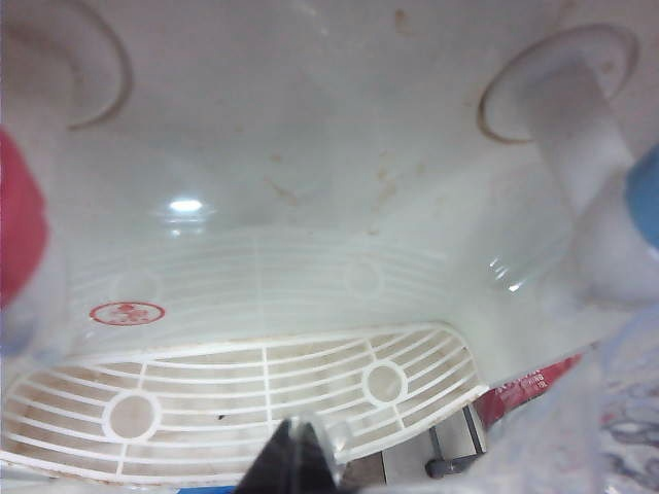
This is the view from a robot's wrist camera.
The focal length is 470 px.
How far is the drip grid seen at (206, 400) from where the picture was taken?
0.225 metres
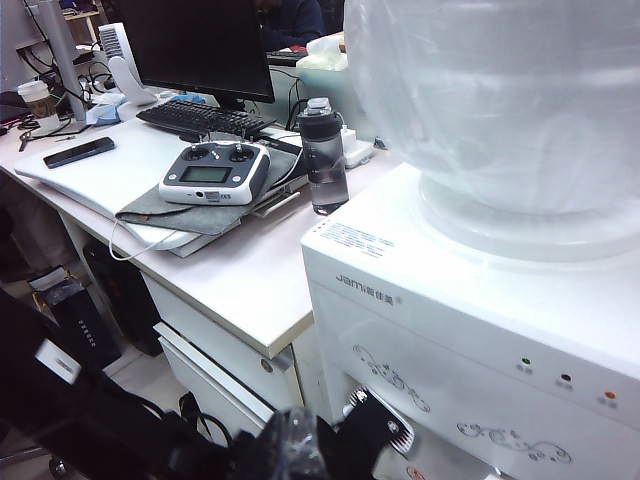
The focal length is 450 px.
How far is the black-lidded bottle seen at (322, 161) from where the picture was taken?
0.788 metres
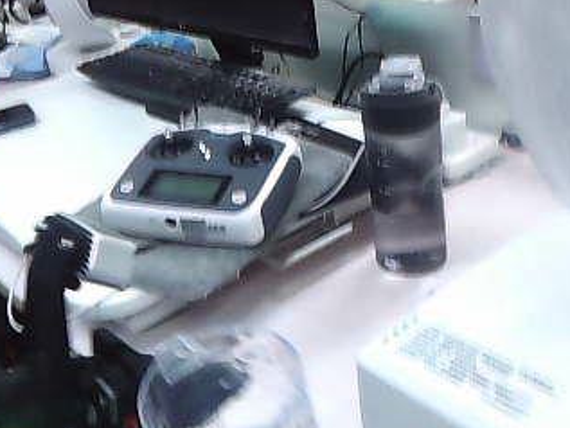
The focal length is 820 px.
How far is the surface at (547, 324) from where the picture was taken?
0.360 metres
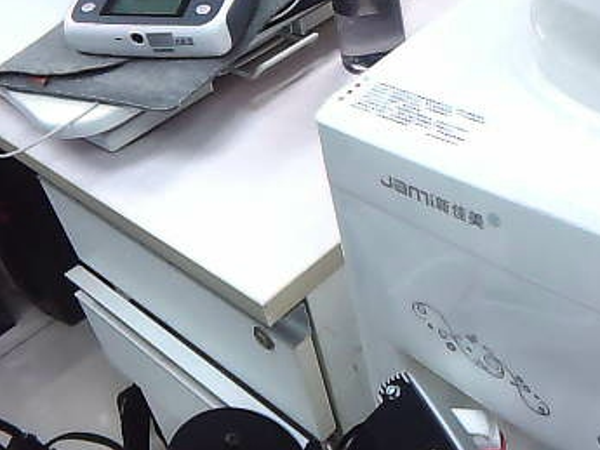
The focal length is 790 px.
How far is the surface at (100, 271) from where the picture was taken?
0.926 metres
